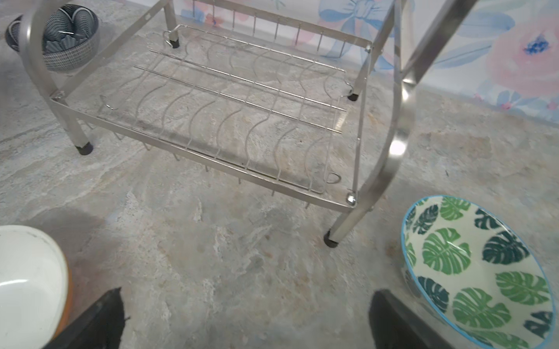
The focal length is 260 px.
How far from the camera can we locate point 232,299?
9.89 inches

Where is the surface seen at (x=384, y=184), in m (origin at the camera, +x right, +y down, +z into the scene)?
(0.077, 0.007, 0.209)

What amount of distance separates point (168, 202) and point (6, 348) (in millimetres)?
168

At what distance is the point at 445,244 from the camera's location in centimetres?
30.9

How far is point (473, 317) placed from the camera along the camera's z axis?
27.2 centimetres

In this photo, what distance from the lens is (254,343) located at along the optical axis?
0.781 feet

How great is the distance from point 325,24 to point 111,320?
0.496 m

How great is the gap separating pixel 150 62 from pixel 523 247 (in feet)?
1.643

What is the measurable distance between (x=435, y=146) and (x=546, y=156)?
167 mm

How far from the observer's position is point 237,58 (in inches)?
16.89

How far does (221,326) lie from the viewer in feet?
0.783

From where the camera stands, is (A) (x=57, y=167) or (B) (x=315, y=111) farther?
(B) (x=315, y=111)

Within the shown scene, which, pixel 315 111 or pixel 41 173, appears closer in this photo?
pixel 41 173

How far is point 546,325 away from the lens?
242mm

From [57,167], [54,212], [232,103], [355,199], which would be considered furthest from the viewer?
[232,103]

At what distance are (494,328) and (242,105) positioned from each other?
1.129ft

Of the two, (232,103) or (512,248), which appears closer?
(512,248)

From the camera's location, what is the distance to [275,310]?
0.835ft

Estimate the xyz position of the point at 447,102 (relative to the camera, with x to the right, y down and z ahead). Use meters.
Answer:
(0.270, -0.112, 0.458)

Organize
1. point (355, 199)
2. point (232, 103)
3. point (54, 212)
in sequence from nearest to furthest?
point (355, 199) → point (54, 212) → point (232, 103)

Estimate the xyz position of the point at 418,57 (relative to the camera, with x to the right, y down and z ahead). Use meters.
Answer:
(0.100, -0.080, 0.198)

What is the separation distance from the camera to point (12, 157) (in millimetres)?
271

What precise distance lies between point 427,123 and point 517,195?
0.134 m
